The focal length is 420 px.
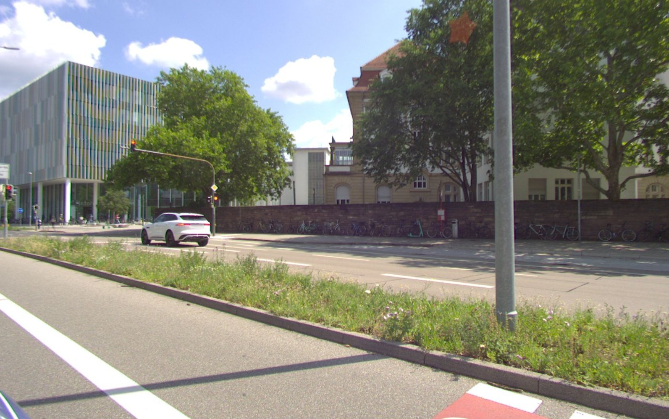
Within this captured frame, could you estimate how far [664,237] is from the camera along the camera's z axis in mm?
20659

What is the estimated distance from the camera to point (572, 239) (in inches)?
897

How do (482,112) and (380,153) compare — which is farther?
(380,153)

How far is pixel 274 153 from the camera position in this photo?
39.3 meters

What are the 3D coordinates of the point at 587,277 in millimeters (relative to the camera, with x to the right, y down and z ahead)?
(6642, 1738, 10881)

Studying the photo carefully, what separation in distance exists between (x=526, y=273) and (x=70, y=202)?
3199 inches

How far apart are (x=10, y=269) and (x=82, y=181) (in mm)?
77075

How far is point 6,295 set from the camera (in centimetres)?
783

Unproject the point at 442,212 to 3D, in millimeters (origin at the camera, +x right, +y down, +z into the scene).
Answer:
(6817, 172, 26384)

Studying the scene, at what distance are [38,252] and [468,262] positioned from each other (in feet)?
48.7

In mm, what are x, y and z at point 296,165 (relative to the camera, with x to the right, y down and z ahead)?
(-6640, -7483, 73559)

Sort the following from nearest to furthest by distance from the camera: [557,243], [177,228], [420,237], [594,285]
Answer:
[594,285] < [177,228] < [557,243] < [420,237]

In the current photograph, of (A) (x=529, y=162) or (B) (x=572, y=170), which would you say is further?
(B) (x=572, y=170)

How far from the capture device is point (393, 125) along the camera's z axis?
24.5 metres

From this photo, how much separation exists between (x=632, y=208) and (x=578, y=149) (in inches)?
157

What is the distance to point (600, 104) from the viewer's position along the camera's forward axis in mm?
17749

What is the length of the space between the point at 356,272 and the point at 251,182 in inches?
1473

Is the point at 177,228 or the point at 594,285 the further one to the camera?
the point at 177,228

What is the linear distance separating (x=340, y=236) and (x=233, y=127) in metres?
15.9

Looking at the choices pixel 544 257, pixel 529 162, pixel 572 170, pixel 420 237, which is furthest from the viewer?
pixel 572 170

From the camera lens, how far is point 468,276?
11.0 metres

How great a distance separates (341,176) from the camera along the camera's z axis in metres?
47.3

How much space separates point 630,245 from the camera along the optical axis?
19692 mm
